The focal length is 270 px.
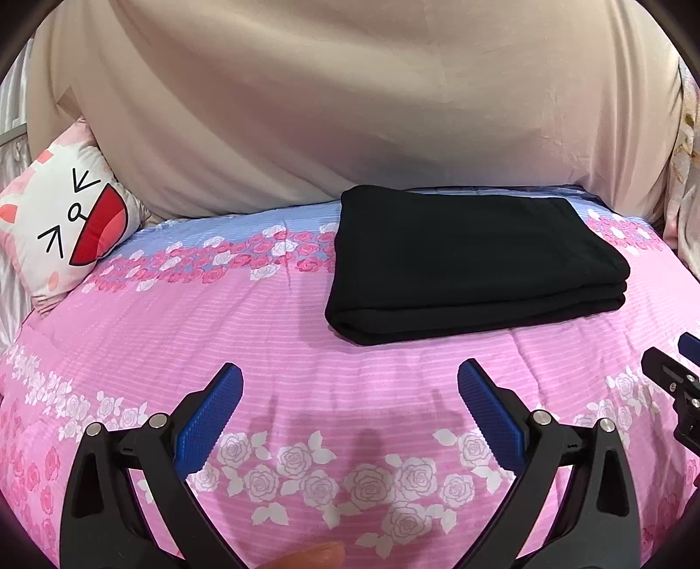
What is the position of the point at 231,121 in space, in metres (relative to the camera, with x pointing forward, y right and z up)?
(0.316, -0.172, 0.241)

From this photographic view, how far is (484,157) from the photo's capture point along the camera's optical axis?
331 mm

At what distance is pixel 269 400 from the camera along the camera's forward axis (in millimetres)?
163

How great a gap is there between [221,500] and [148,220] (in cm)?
61.7

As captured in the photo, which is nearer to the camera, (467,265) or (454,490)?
(454,490)

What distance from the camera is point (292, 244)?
1.120 feet

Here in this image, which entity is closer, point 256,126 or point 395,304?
point 395,304

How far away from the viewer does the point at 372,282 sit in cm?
18.8

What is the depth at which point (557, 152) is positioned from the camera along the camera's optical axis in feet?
0.987

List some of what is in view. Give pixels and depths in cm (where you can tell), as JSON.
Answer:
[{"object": "cat-face cushion", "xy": [65, 228]}, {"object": "beige cloth-covered backdrop", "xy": [350, 109], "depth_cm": 28.6}, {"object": "black pants", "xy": [473, 262], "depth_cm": 19.5}, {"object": "pink flowered bedspread", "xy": [262, 332], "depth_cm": 21.8}]

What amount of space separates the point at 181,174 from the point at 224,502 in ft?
1.603

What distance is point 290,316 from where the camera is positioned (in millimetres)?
232

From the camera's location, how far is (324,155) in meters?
0.358

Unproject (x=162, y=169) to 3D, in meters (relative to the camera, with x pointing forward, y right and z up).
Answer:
(0.380, -0.345, 0.216)

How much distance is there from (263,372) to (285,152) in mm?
316

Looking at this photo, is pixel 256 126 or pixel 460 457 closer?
pixel 460 457

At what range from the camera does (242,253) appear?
0.341 m
